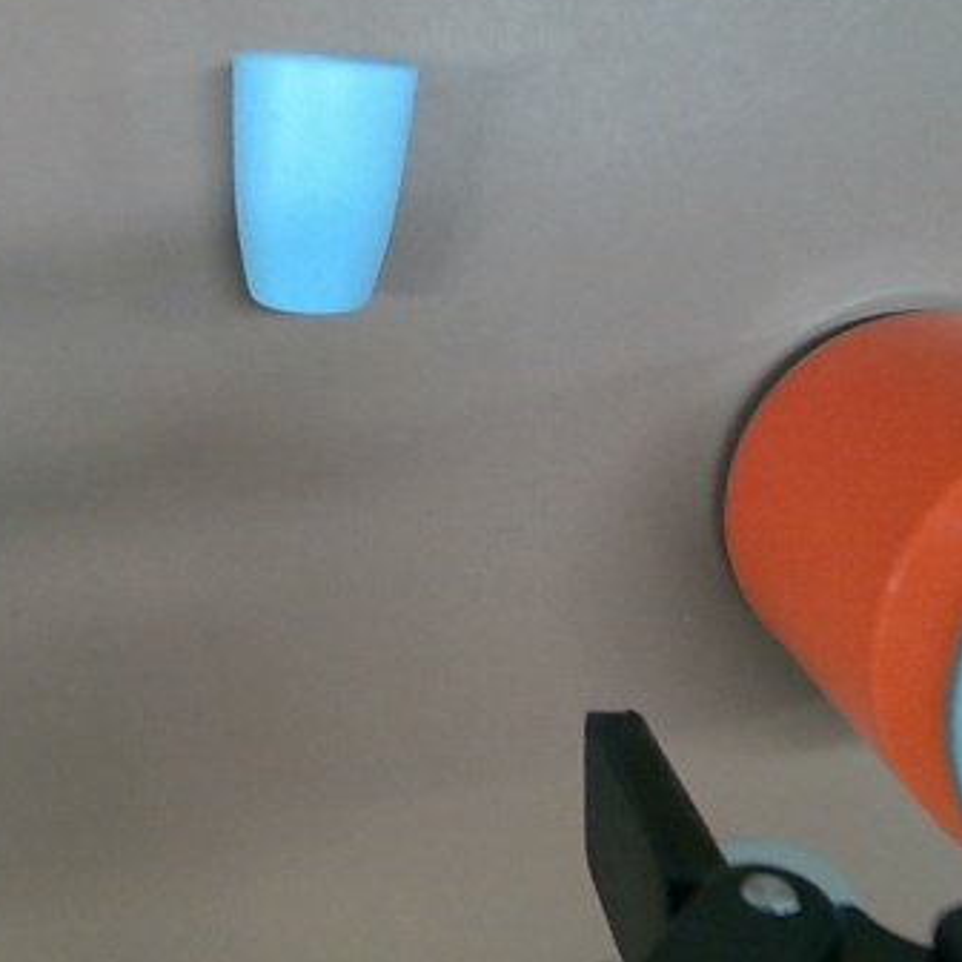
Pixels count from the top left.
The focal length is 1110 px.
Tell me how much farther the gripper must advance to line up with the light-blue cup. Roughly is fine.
287 millimetres
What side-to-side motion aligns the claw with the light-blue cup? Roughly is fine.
7 millimetres to the right
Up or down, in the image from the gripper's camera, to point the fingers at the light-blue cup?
Up
